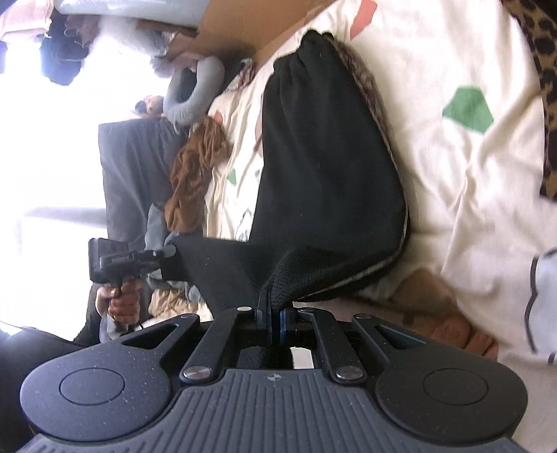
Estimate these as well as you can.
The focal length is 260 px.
Can you see whether the surface at (287, 183) or the surface at (409, 355) is farther from the camera?
The surface at (287, 183).

Hey, which is nearer the camera, the surface at (480, 287) or the surface at (403, 353)?
The surface at (403, 353).

depth of the surface at (227, 19)
Round it. Spell it out.
Fifty-six centimetres.

Give the depth of the surface at (398, 151) relative to the camera. Round it. Spell it out.
Twenty-four centimetres.

Report the depth value at the surface at (440, 64). Round it. Spell it out.
Eighteen centimetres.

Please give distance of the surface at (480, 287) from the surface at (409, 355). Round it. Spell it out.
Fifteen centimetres.

